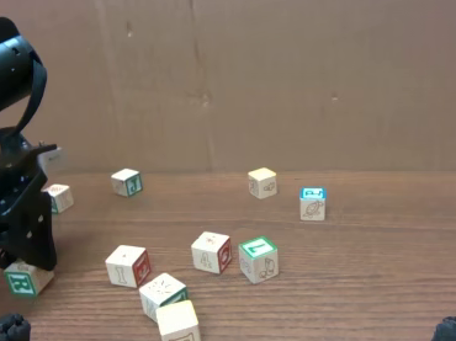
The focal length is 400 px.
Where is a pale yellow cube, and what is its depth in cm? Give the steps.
Location: (178, 321)
Opposite edges: (161, 335), (197, 326)
Size in pixels = √((197 − 161)² + (335 − 326)²) = 37 px
True size ≈ 2.8 cm
Depth = focal length × true size ÷ size in pixels = 400 × 2.8 ÷ 37 = 30.3 cm
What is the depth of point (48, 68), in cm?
62.4
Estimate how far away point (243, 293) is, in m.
0.379
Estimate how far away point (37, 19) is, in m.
0.594
